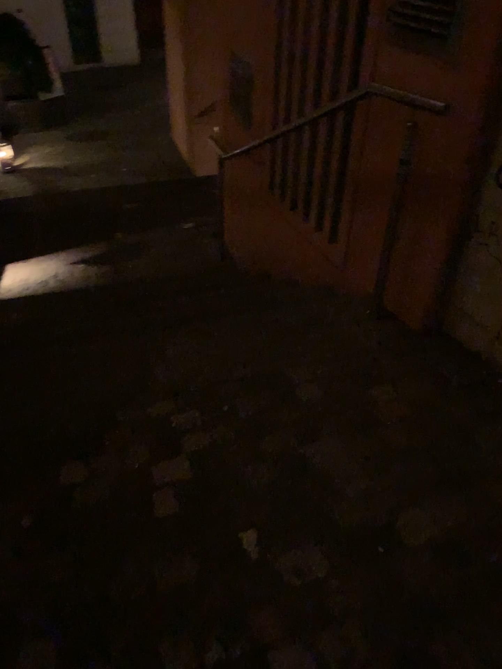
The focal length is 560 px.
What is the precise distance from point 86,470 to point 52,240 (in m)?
3.28

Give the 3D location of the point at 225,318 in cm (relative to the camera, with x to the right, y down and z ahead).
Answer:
(-11, -4, 236)

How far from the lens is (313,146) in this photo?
8.34 ft

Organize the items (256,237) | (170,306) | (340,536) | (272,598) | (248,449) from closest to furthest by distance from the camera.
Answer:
1. (272,598)
2. (340,536)
3. (248,449)
4. (170,306)
5. (256,237)

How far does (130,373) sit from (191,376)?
222 mm

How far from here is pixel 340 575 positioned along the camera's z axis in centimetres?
134

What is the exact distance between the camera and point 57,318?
9.22ft

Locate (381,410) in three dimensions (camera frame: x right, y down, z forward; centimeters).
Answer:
(43, 27, 183)

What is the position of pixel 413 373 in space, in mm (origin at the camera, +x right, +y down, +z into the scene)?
(585, 166, 2000)

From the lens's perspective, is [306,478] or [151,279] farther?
[151,279]

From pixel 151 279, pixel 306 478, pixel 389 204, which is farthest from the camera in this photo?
pixel 151 279

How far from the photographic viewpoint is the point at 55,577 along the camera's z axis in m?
1.34

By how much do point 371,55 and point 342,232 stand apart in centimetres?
74

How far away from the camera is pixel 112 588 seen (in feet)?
4.32

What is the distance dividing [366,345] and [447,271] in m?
0.41

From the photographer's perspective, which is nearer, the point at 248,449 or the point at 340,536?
the point at 340,536

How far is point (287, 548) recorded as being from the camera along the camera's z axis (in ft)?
4.59

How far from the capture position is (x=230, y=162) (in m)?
3.31

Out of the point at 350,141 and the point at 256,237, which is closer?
the point at 350,141

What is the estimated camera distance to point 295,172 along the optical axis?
288 cm

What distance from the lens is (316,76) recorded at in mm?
2465

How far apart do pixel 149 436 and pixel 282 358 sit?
60cm

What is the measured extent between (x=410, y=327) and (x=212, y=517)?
1.15 metres
